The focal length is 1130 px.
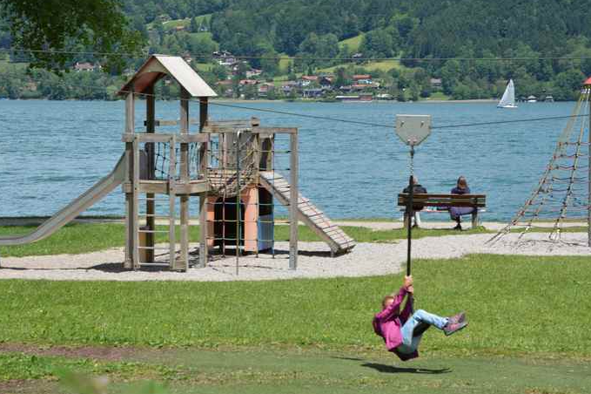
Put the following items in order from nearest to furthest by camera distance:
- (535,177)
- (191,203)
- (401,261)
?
(401,261), (191,203), (535,177)

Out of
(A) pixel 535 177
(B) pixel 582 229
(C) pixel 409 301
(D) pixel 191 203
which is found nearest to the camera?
(C) pixel 409 301

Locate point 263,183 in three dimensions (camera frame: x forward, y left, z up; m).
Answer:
(25.65, 0.73, 0.31)

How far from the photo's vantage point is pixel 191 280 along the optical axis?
71.6 ft

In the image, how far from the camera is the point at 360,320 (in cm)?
1720

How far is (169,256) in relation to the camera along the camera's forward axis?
80.1 ft

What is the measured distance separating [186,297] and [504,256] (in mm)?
8611

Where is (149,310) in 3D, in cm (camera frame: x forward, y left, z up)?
(1801, 233, -181)

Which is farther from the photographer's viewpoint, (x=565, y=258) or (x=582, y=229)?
(x=582, y=229)

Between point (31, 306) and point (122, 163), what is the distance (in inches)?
215

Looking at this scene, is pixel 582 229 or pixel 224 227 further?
pixel 582 229

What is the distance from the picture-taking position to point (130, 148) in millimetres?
23045

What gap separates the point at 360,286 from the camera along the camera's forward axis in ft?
68.2

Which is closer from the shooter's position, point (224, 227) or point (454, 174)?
point (224, 227)

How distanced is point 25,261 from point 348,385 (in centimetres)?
1441

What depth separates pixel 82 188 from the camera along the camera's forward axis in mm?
65767

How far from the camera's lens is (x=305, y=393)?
1193 centimetres

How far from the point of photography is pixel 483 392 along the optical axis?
12.0m

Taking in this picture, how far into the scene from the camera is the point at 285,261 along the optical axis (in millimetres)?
24834

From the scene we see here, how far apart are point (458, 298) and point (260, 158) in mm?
7851

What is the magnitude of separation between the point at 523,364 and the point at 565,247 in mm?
13453

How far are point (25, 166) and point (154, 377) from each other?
226 feet

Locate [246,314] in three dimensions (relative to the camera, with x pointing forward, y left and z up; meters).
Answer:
(17.60, 0.76, -1.82)
